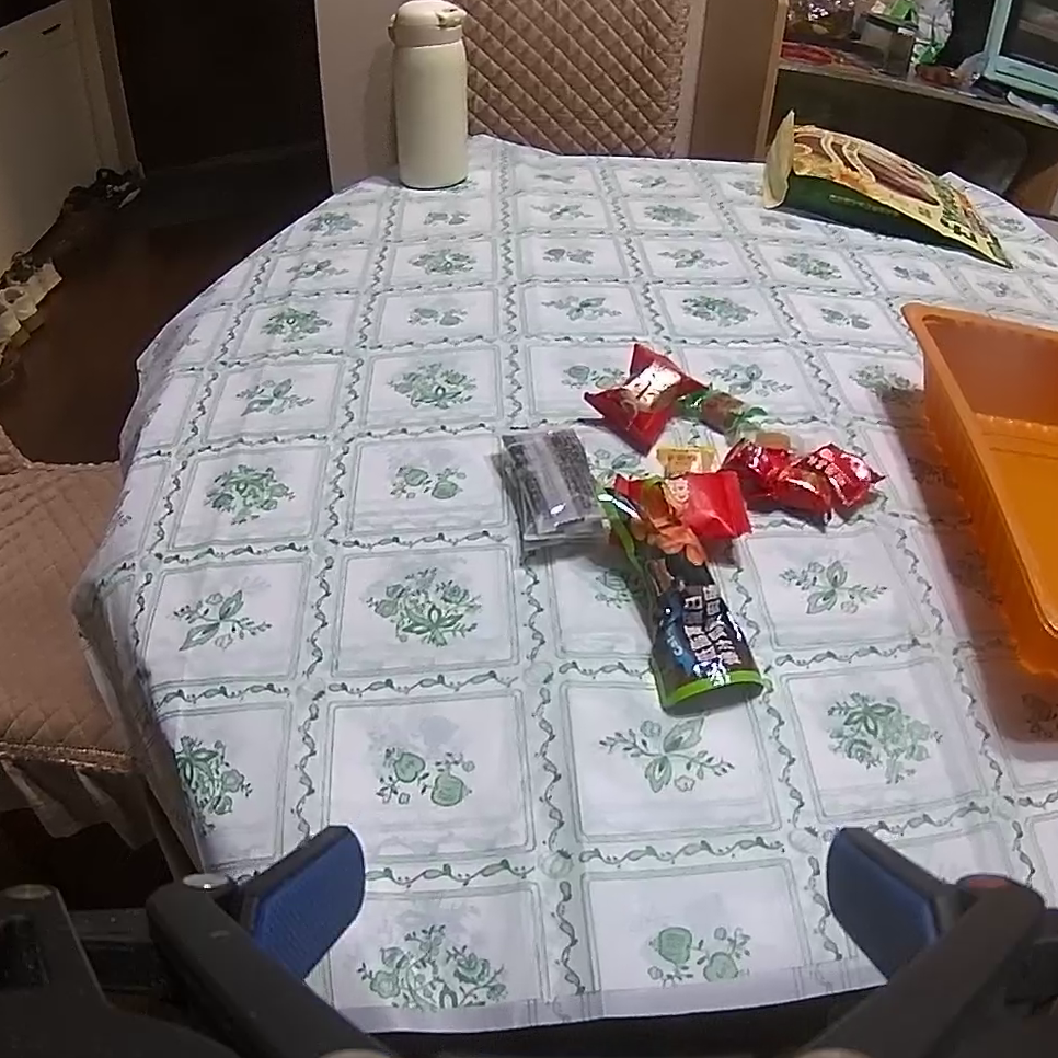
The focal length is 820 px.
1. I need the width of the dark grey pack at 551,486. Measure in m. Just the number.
0.045
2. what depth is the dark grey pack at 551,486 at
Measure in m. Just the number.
0.397
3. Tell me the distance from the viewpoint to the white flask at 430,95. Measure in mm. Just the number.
602
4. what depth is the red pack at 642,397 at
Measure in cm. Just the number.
44.2
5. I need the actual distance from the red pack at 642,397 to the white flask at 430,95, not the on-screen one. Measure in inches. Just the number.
16.6
